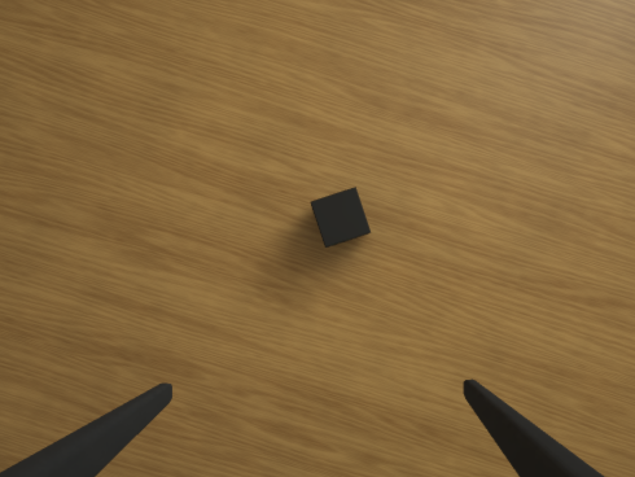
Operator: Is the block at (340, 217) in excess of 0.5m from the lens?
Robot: no
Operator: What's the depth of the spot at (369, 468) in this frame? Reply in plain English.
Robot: About 0.380m.
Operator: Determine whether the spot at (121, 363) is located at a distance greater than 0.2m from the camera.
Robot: yes
